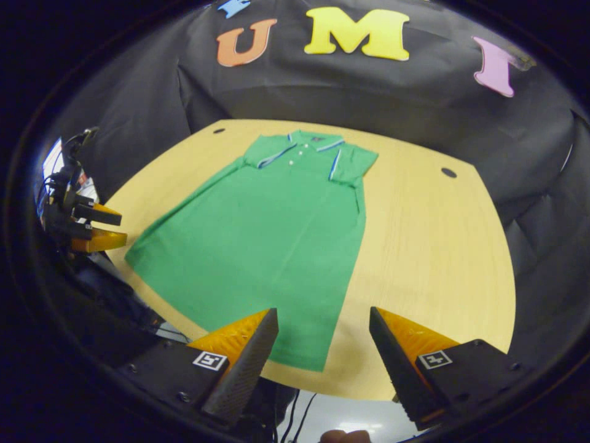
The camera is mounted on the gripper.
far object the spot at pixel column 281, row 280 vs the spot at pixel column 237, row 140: the spot at pixel column 237, row 140
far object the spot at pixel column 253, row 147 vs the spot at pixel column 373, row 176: the spot at pixel column 253, row 147
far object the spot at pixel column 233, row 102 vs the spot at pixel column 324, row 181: the spot at pixel column 233, row 102
